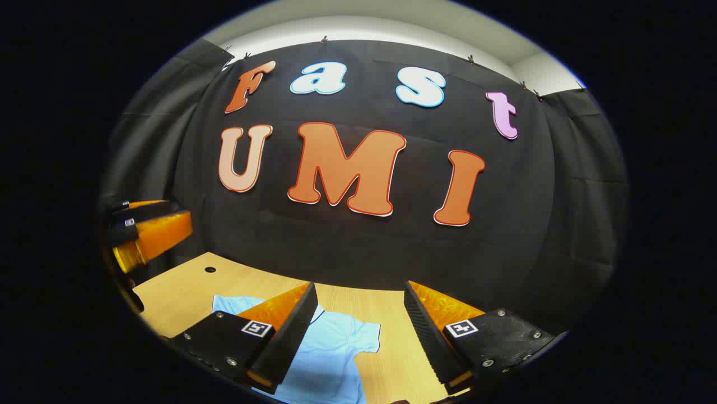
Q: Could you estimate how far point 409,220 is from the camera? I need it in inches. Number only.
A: 22.8
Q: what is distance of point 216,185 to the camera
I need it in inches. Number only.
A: 22.1
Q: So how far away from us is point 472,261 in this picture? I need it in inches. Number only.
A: 23.9
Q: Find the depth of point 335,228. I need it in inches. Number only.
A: 23.2
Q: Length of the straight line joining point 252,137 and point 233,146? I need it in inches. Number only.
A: 4.1
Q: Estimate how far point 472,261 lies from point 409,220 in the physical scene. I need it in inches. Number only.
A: 14.4
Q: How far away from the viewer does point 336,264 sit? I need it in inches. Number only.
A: 24.6
